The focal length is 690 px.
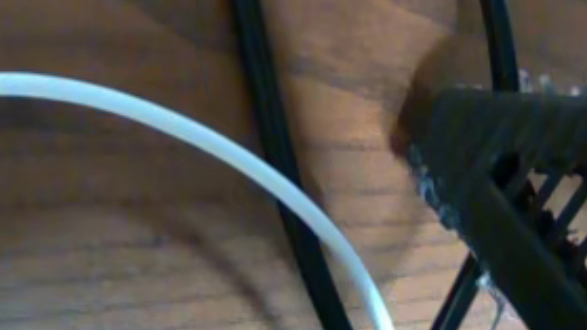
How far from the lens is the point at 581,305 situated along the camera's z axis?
109mm

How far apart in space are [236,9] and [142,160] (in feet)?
0.090

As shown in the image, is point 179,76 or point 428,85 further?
point 428,85

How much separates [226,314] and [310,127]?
35mm

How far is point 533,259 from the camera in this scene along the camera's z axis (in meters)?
0.114

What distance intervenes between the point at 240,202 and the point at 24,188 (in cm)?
3.6

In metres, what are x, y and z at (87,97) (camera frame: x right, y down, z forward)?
(-0.029, -0.009, 0.094)

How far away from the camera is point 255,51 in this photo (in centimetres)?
10.9

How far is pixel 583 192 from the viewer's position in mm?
113

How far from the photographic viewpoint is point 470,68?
0.141m

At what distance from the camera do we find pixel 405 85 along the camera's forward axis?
132mm

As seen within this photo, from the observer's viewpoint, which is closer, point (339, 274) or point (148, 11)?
point (148, 11)

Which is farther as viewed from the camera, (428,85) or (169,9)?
(428,85)

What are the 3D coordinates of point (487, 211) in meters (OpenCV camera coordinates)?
(0.032, 0.008, 0.120)

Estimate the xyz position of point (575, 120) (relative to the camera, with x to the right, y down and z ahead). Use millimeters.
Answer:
(43, -7, 114)

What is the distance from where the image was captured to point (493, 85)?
14.6 cm

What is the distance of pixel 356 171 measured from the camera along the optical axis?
12.8 centimetres

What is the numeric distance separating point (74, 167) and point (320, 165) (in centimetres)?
4.5

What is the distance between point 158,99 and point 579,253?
7.0 cm

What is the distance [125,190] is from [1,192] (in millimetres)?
19

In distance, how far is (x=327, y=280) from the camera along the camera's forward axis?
0.408ft
